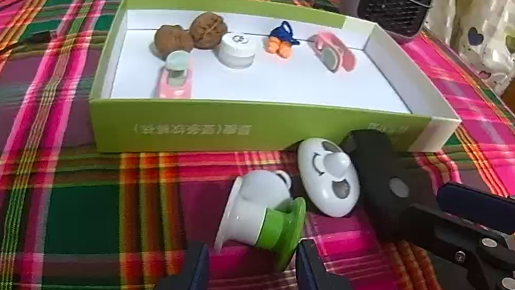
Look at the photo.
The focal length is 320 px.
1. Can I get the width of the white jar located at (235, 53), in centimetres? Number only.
2.6
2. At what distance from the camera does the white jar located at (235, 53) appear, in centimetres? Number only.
22.0
